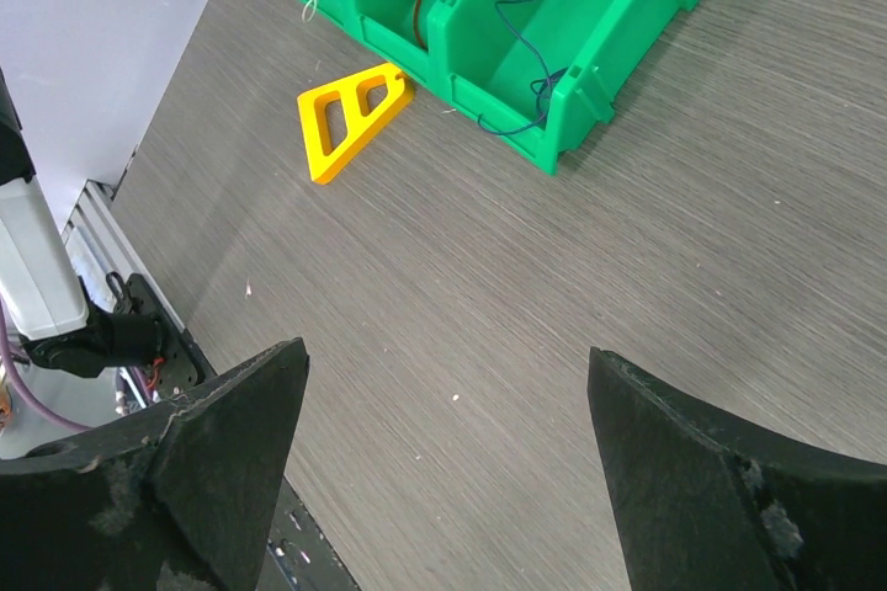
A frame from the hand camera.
Q1. is the green tray at x=493, y=76 left of the jaws
A1. No

Q2. How far must the arm move sideways so the gripper is aligned with the yellow triangle at x=330, y=156? Reply in plain English.
A2. Maybe 4.5in left.

Q3. How far should the end effector advance along its axis to be level with the yellow triangle at x=330, y=156? Reply in plain English.
A3. 13.3in in the pointing direction.

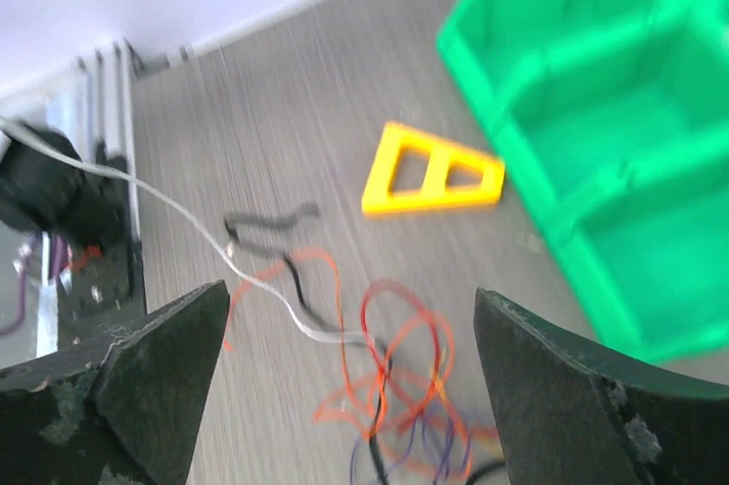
Q4. is the green compartment tray at x=624, y=91 left of the jaws
A4. No

Q5. How far should the end effector advance along its axis to be level with the green compartment tray at x=624, y=91? Reply in plain English.
A5. 11.6in in the pointing direction.

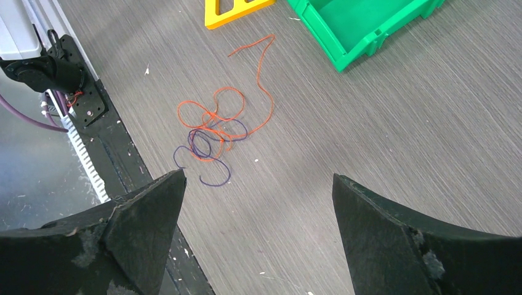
Q6. is the green tray at x=350, y=24 left of the jaws
A6. No

Q7. How far should the end effector advance along its axis to be level with the yellow triangle at x=216, y=19? Reply in plain English.
A7. 14.9in in the pointing direction.

